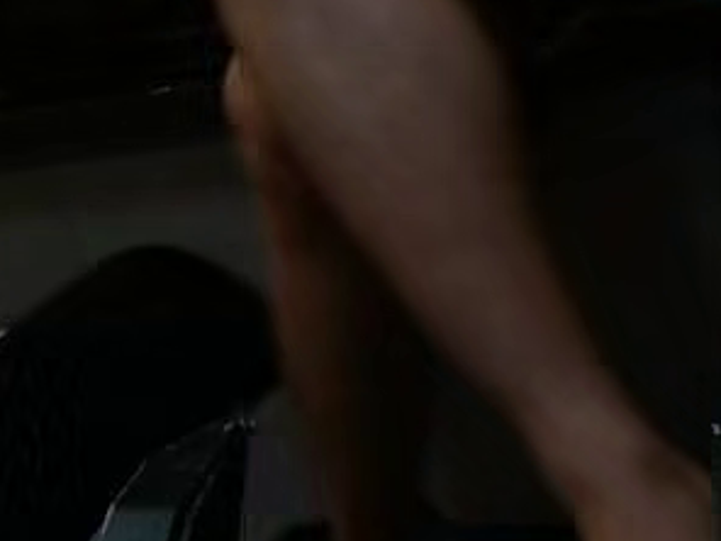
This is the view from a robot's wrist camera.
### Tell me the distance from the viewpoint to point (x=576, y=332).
48.5 centimetres from the camera.

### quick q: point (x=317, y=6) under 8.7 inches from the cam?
no

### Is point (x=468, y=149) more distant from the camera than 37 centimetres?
yes

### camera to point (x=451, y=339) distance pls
Approximately 49.8 centimetres.

